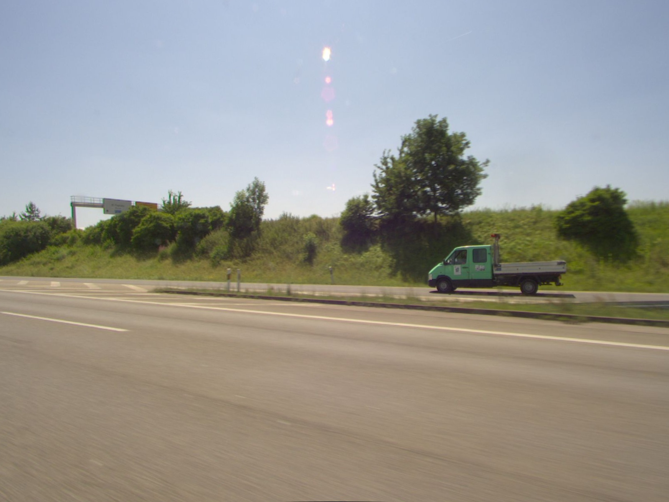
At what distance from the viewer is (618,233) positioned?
79.1 feet

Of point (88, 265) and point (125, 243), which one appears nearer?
point (88, 265)

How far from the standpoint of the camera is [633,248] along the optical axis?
22735mm

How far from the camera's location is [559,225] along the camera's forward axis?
25.7 m

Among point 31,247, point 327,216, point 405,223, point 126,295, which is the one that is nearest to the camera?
point 126,295

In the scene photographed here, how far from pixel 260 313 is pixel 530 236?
21327 mm

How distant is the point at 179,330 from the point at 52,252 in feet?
170

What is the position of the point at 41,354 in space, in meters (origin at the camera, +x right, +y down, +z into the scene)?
(-4.60, 1.55, 6.41)

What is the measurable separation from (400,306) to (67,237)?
5540 cm

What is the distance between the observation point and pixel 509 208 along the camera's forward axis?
1173 inches

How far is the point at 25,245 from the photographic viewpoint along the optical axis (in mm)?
53295

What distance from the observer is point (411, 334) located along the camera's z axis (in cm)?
826

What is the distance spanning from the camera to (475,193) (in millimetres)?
28458

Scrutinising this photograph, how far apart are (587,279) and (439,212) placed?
10.4 meters

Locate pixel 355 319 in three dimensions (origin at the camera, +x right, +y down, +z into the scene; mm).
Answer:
(538, 1663, 10311)

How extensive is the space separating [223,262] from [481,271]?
23.8 metres

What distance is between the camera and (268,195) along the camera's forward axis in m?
39.3

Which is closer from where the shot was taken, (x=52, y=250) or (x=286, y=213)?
(x=286, y=213)

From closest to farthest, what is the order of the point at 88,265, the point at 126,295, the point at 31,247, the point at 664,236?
the point at 126,295, the point at 664,236, the point at 88,265, the point at 31,247

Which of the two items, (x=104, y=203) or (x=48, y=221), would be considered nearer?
(x=48, y=221)

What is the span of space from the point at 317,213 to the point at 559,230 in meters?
20.5

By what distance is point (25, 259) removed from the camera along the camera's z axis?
5016cm

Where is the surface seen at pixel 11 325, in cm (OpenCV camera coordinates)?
(-721, 160, 913)
